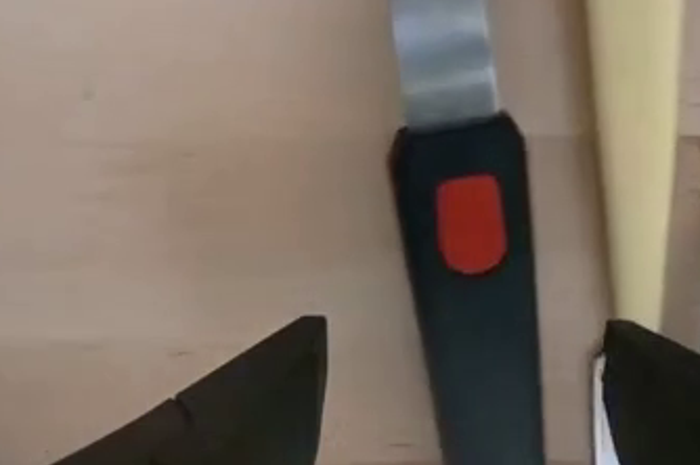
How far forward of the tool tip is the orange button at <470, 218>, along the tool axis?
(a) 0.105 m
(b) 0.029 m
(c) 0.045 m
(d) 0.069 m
(b)
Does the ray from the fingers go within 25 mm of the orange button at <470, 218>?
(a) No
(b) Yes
(b)
